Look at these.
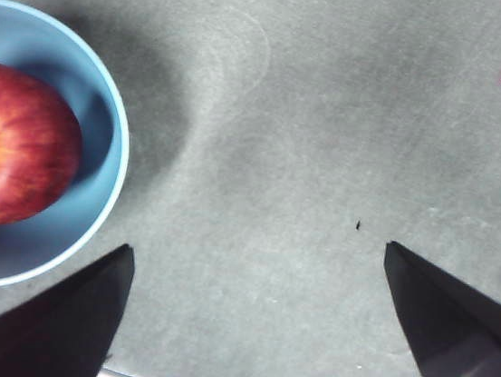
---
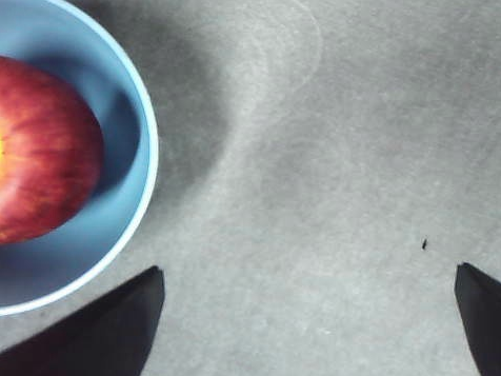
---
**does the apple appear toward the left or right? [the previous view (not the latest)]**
left

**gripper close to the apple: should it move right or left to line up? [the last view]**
left

